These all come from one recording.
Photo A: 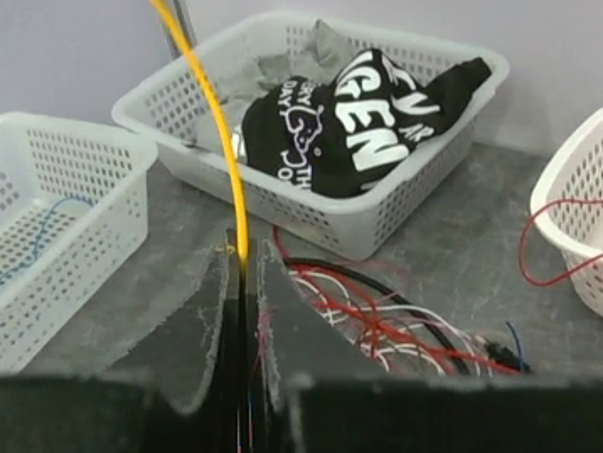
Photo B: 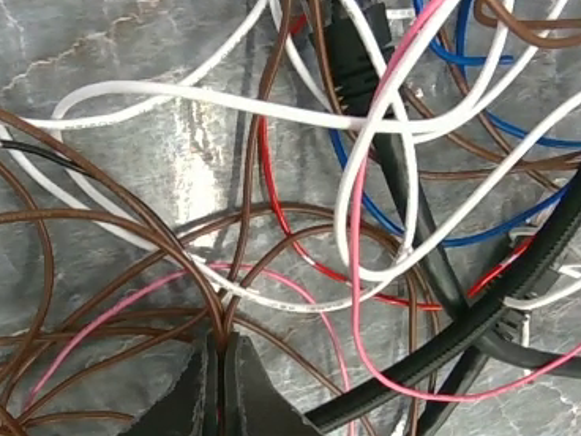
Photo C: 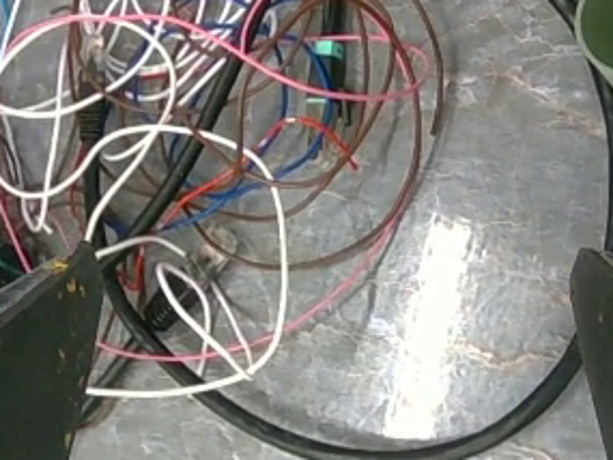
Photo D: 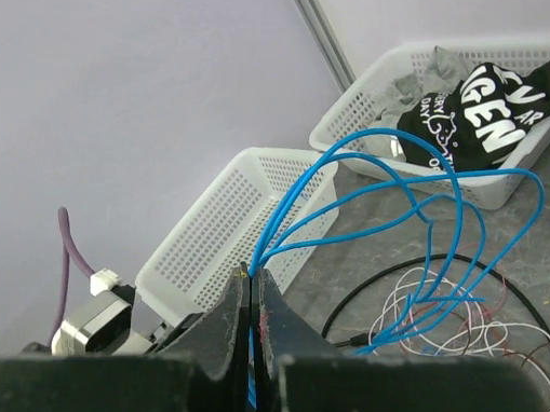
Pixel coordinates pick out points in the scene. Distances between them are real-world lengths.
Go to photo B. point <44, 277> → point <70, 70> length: 4.2 centimeters
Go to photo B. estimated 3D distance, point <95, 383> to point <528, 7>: 13.4 centimeters
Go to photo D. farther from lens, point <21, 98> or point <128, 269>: point <128, 269>
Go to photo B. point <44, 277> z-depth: 12.4 centimeters
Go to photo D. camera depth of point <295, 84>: 89.2 centimeters
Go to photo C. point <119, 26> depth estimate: 34.0 centimeters
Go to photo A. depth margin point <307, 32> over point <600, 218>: 19.1 centimeters
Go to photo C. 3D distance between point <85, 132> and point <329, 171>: 10.8 centimeters
